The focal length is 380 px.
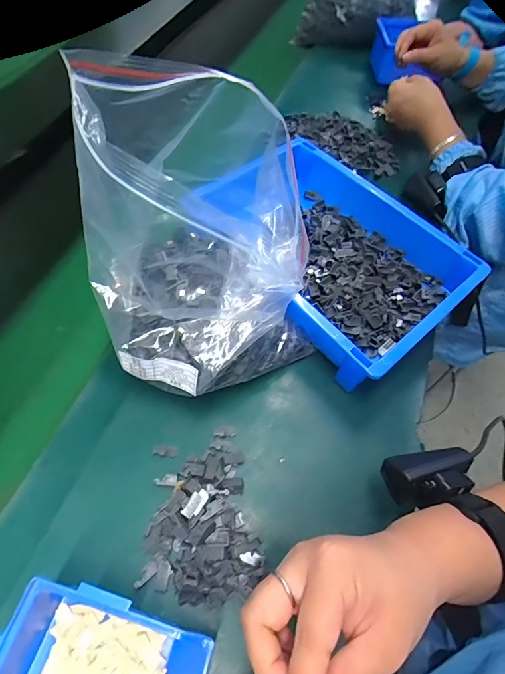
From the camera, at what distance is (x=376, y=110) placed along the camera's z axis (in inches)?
27.28

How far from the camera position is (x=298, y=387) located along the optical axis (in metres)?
0.422

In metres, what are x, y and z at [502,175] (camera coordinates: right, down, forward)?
(0.329, -0.213, 0.501)

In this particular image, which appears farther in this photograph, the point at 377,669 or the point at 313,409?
the point at 313,409

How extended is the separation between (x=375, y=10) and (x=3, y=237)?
31.81 inches

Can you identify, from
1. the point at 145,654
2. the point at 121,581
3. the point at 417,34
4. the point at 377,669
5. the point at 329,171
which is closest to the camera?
the point at 377,669

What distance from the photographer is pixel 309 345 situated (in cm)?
43.5

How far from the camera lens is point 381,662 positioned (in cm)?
19.5

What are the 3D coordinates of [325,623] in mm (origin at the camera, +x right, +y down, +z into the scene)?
(36, 142, 190)

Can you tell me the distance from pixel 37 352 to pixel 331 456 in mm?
342

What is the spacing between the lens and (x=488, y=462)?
108.6 cm

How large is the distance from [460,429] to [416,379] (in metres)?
0.907

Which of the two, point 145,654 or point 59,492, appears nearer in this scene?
point 145,654

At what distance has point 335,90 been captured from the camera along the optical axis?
823 mm

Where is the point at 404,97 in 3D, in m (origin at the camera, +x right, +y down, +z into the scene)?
(0.232, -0.367, 0.584)

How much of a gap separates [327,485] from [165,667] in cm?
19.2

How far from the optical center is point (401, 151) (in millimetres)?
642

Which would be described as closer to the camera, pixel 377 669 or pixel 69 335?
pixel 377 669

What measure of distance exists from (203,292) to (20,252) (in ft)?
1.491

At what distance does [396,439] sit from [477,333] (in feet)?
1.425

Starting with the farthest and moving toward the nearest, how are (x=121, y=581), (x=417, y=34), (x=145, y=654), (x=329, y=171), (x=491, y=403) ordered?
(x=491, y=403), (x=417, y=34), (x=329, y=171), (x=121, y=581), (x=145, y=654)

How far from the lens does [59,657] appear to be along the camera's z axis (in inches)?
11.41

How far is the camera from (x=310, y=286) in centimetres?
45.9
